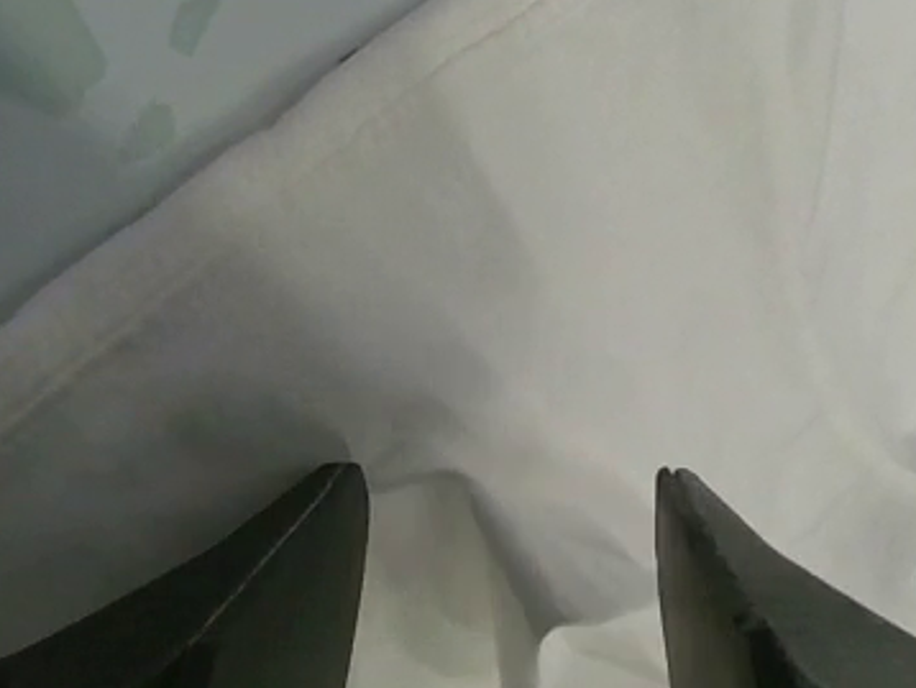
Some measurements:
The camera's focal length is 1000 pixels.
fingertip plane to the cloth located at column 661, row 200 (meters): 0.066
